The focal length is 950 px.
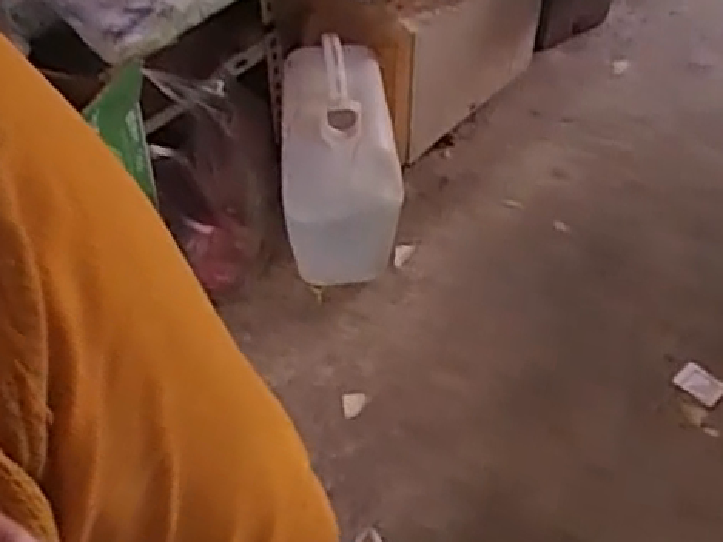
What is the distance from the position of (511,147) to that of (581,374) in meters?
0.381

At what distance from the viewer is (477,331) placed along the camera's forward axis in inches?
45.22

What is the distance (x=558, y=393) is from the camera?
3.610ft

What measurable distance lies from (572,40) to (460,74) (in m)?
0.279

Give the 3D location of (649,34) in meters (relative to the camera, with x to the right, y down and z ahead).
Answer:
(0.467, -0.383, 1.525)

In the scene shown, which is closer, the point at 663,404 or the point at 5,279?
the point at 5,279

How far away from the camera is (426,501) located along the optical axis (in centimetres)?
103.2

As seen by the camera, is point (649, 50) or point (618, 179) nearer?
point (618, 179)

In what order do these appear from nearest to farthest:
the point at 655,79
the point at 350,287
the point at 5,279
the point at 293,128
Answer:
1. the point at 5,279
2. the point at 293,128
3. the point at 350,287
4. the point at 655,79

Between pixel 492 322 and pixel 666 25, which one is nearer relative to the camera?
pixel 492 322

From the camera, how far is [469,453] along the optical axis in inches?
41.54

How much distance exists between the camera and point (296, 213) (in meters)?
1.102

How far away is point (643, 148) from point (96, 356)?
1.251 metres

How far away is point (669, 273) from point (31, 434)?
3.651 ft

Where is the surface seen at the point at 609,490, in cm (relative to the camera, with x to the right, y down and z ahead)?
(26.7, 23.6, 101.5)

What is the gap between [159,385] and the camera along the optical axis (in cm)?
25.7

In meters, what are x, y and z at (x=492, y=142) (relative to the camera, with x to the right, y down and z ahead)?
(0.188, -0.184, 1.353)

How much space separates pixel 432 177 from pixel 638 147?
1.046ft

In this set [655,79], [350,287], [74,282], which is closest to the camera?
[74,282]

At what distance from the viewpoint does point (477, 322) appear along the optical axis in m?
1.160

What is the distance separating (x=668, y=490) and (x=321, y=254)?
0.476 m

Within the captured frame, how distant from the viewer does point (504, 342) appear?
3.735ft

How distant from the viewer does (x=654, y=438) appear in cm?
106.7
